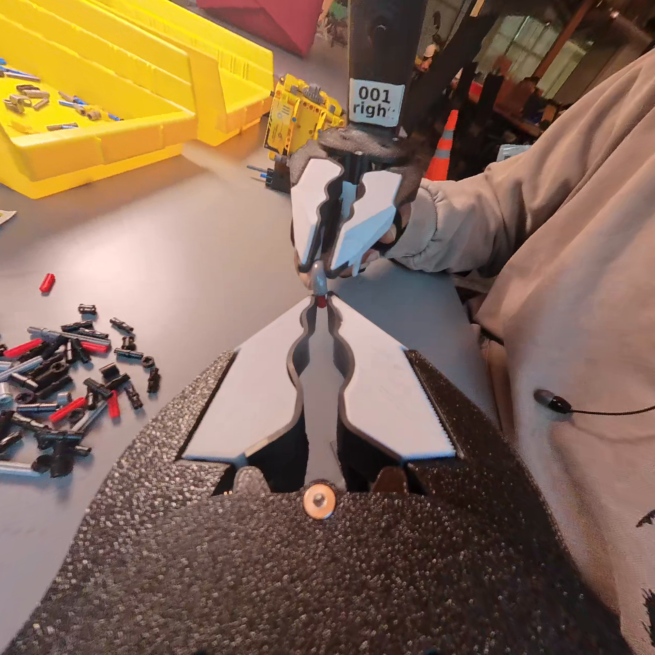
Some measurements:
(1) From the camera's point of view, is the spot at pixel (x=150, y=283) or the spot at pixel (x=593, y=63) farther away?
Solution: My answer is the spot at pixel (x=593, y=63).
(2) The spot at pixel (x=570, y=60) vs the spot at pixel (x=363, y=130): how much deeper into the scene is the first (cm)?
Solution: by 411.9 cm
(3) Measure how much further back the spot at pixel (x=457, y=14) is relative to the spot at pixel (x=591, y=141). (Unit: cm)
Solution: Around 407.2 cm, I think.
(4) What depth does the camera see the spot at pixel (x=196, y=121) at (cm)?
Solution: It's roughly 33.1 cm from the lens.
(5) dist the spot at pixel (x=593, y=63) to the spot at pixel (x=150, y=283) (cm)?
Solution: Looks like 707.7 cm.
(6) Next, the distance between the spot at pixel (x=570, y=60) and the spot at pixel (x=591, y=141). (Unit: cm)
Solution: My estimate is 675.3 cm.
